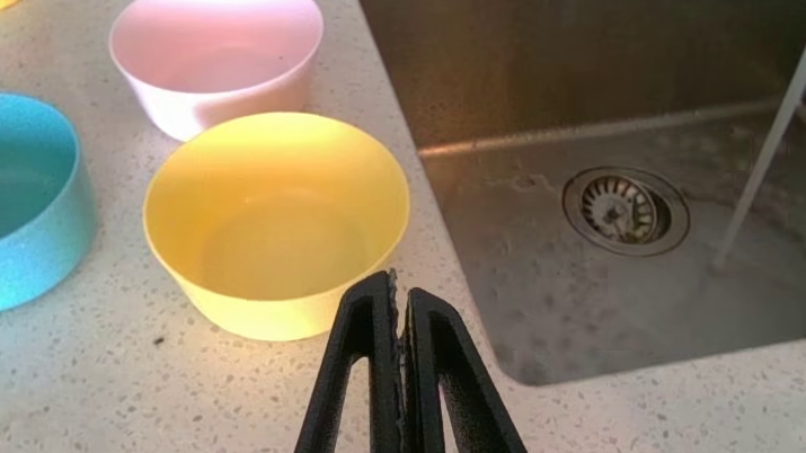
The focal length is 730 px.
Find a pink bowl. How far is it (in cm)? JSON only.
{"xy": [215, 37], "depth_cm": 45.1}
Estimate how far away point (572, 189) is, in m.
0.706
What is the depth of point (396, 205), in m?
0.337
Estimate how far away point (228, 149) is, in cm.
36.8
